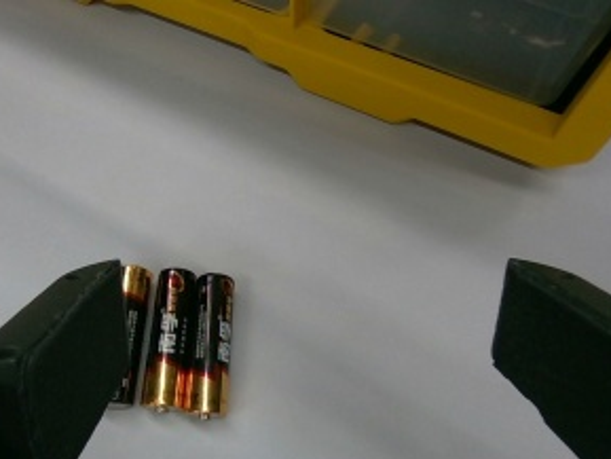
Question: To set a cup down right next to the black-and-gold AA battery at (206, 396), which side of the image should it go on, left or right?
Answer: Left.

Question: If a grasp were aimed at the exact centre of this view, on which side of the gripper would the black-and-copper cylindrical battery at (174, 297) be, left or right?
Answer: Left.

